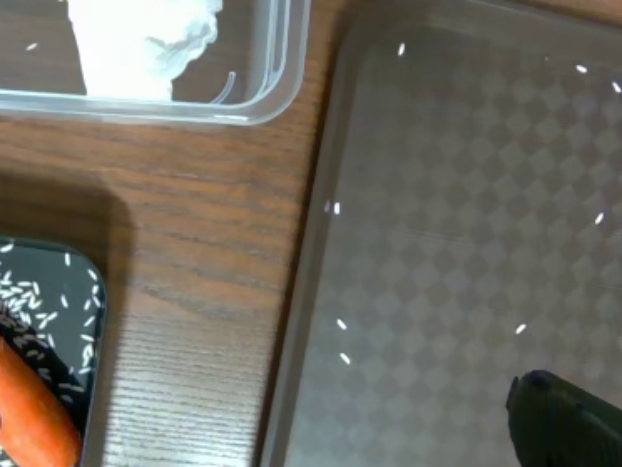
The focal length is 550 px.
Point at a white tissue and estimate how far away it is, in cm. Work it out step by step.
Pixel: (144, 5)
Edges: (69, 4), (221, 4)
Size in pixels = 221 − 69 = 152 px
True size ≈ 7.0 cm
Depth = focal length × true size / size in pixels = 550 × 7.0 / 152 = 25.3 cm
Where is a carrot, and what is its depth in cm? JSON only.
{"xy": [37, 436], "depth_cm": 24.6}
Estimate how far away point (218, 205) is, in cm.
27.8
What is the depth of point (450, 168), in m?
0.285
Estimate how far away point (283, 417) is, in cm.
28.0
